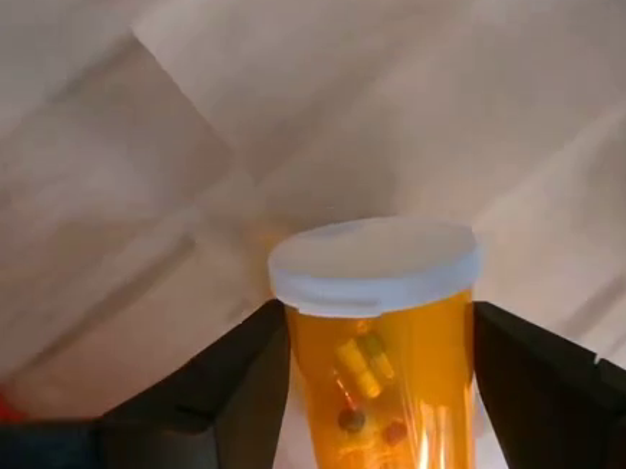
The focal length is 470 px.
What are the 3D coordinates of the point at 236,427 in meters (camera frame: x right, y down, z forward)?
(-0.011, 0.028, 0.068)

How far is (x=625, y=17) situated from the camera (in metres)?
0.12

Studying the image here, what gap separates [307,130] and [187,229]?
3.9 centimetres

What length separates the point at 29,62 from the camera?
10.8 cm

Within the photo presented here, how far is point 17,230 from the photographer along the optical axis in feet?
0.38

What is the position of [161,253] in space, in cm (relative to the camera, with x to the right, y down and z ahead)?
(-3.7, 0.5, 11.9)

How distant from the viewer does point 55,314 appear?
0.390 ft

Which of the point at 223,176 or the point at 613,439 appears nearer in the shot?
the point at 613,439

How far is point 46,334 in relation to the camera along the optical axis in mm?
119

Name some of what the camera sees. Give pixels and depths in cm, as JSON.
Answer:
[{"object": "white cap", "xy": [374, 266], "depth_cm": 8.7}]

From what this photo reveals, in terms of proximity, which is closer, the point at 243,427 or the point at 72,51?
the point at 243,427

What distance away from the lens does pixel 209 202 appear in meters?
0.12

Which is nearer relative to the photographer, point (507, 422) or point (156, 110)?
point (507, 422)

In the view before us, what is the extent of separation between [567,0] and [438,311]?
93mm

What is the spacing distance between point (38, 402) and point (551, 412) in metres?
0.12

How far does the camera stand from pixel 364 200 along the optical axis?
122mm

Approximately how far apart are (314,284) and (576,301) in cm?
9.3

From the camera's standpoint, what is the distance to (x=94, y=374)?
0.12 meters
